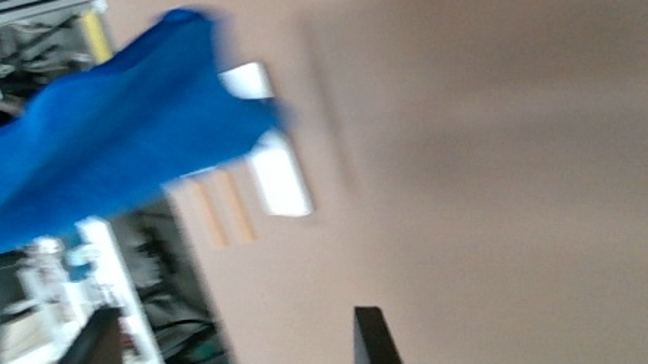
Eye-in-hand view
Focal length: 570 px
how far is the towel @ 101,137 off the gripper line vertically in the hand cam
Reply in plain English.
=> Should be 1.6 in up.
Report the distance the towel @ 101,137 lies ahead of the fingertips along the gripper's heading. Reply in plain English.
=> That'd be 4.5 in.
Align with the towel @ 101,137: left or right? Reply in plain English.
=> Easy: left.
